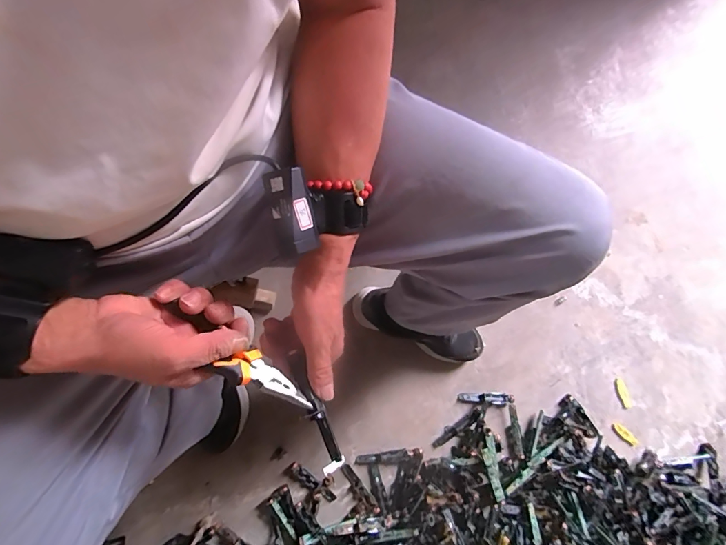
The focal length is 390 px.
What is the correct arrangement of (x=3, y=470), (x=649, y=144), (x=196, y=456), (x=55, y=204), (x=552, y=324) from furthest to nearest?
(x=649, y=144), (x=552, y=324), (x=196, y=456), (x=3, y=470), (x=55, y=204)

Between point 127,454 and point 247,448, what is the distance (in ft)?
1.202

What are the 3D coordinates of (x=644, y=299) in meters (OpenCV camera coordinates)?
(0.588, 0.057, 0.821)

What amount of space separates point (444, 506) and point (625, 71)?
3.315 feet

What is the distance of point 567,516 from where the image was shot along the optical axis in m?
0.712

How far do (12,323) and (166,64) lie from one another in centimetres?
19.2

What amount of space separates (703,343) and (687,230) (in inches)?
9.49

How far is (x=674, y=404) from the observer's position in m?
0.792

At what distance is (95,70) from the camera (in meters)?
0.203

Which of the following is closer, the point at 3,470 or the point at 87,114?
the point at 87,114

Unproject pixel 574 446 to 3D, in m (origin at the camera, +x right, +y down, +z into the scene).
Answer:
(0.406, 0.334, 0.754)

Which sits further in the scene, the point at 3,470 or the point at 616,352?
the point at 616,352

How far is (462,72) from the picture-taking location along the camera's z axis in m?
0.829

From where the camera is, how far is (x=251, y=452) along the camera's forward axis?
731mm

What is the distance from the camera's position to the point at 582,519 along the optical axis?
710 mm

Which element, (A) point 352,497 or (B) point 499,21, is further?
(B) point 499,21

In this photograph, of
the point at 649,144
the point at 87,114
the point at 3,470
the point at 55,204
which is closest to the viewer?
the point at 87,114

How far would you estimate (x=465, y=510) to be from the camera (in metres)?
0.726

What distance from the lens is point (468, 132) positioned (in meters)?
0.366

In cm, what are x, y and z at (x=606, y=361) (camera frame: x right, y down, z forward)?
(49.6, 18.1, 80.1)

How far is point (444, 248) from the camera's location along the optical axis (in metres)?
0.367

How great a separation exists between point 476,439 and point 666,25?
105.0 cm

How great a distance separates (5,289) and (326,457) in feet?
2.006
